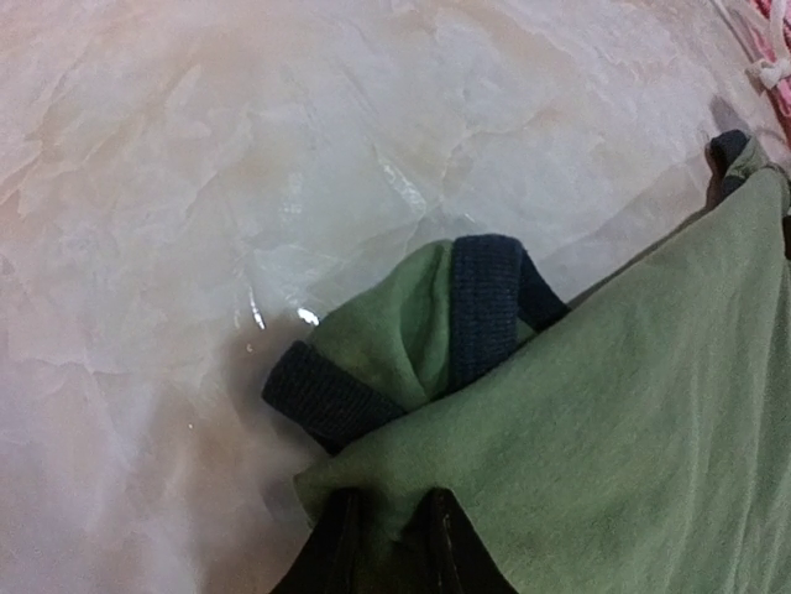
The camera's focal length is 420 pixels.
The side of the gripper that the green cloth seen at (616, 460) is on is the right.
